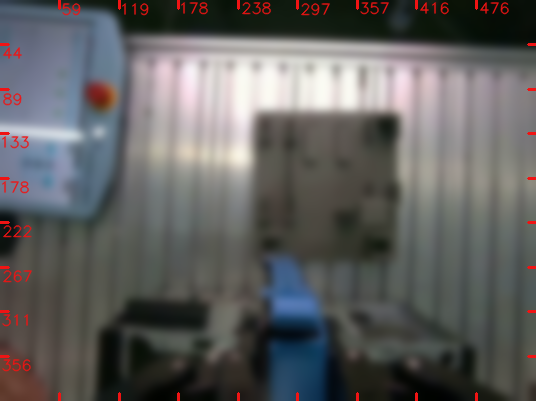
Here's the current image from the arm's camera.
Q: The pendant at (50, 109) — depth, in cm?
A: ~46.9 centimetres
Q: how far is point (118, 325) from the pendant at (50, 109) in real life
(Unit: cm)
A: ~33.3 centimetres
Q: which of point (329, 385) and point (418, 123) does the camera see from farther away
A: point (418, 123)
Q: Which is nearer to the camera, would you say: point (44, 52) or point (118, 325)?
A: point (118, 325)
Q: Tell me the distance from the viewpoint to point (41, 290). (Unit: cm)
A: ~49.6 centimetres
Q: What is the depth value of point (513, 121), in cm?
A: ~49.0 centimetres
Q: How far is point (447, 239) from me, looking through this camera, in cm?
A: ~48.6 centimetres
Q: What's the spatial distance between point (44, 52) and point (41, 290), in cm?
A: ~34.9 centimetres
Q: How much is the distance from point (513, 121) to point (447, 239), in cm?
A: ~20.3 centimetres
